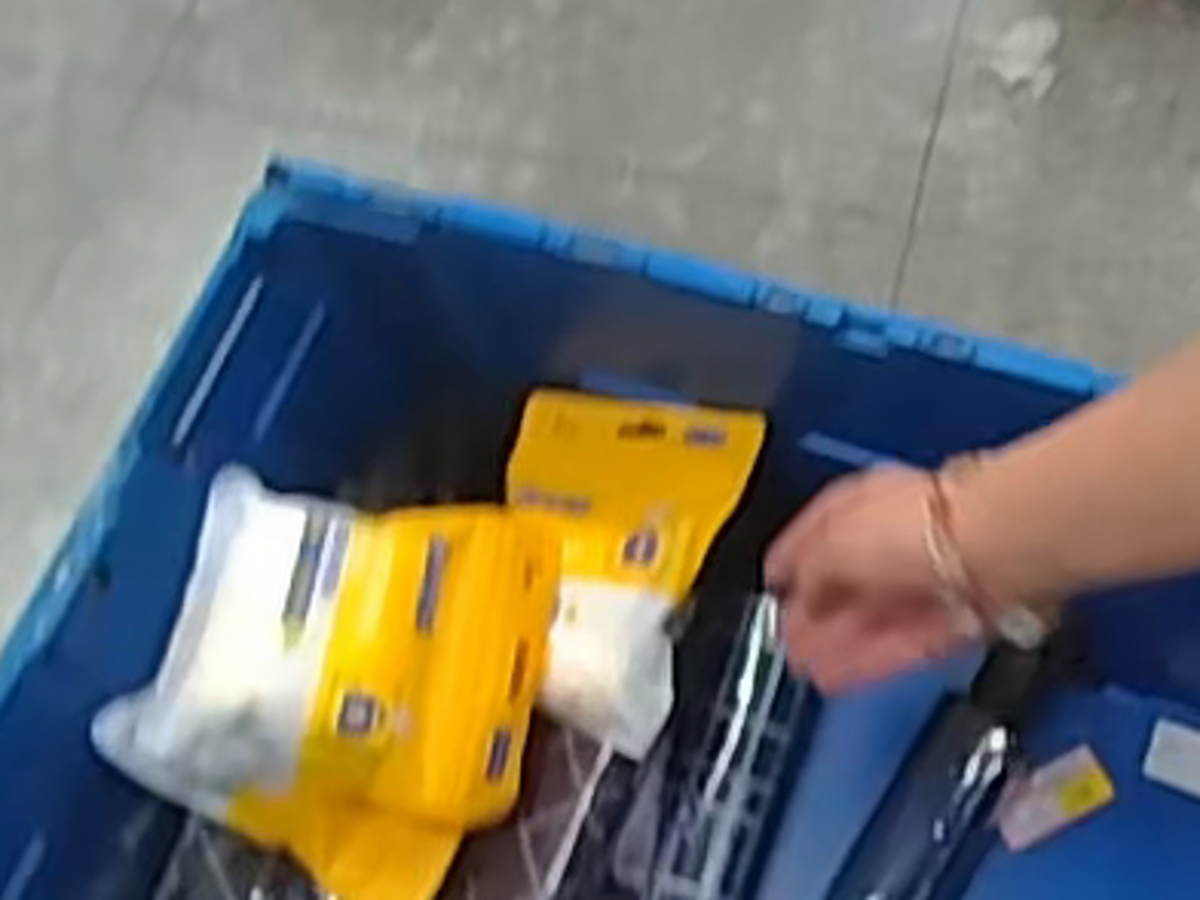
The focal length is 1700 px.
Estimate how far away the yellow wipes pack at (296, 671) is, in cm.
73.5
